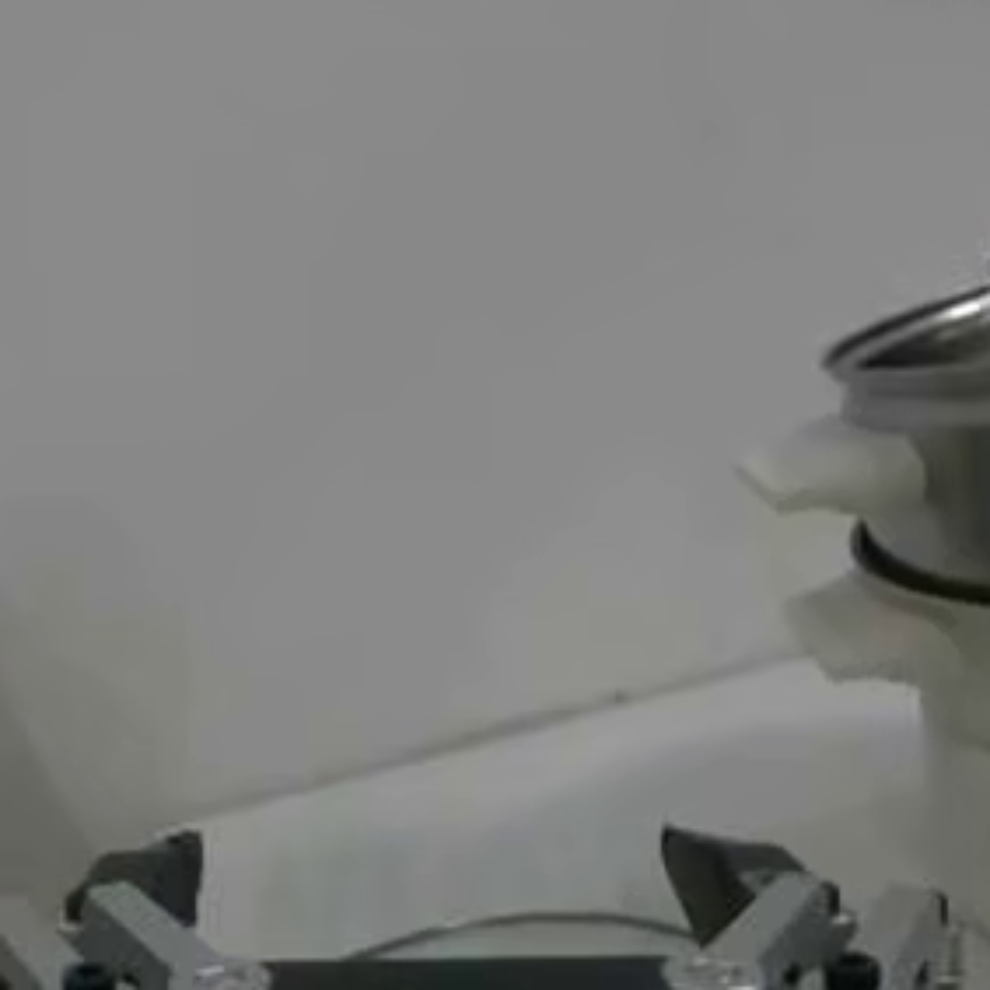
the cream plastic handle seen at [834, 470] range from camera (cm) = 37
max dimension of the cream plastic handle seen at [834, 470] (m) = 0.06
